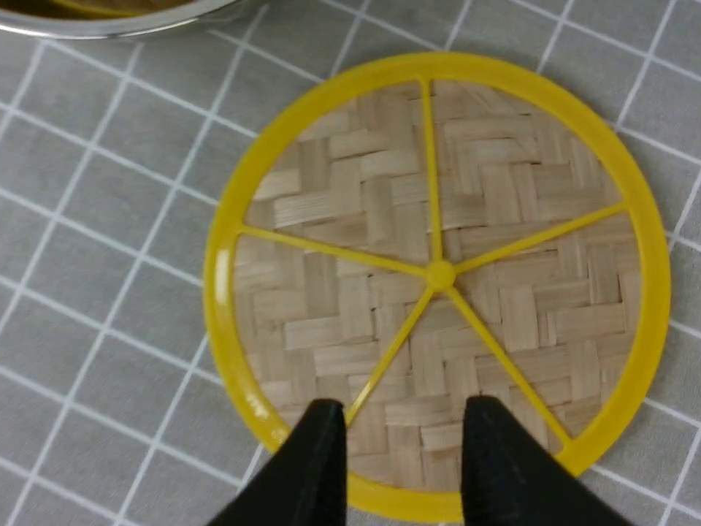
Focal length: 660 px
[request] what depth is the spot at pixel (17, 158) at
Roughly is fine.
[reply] Looks like 14 inches.
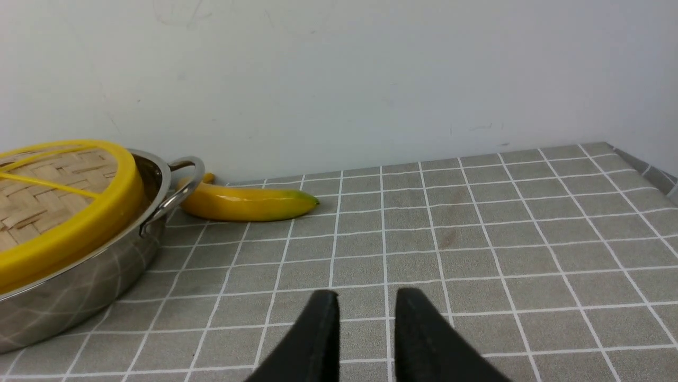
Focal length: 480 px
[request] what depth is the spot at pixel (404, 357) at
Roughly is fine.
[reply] Looks like 4 inches.
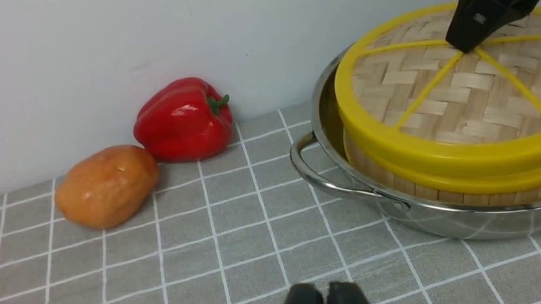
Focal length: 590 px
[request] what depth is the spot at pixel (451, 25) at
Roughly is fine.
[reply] Looks like 18 inches.
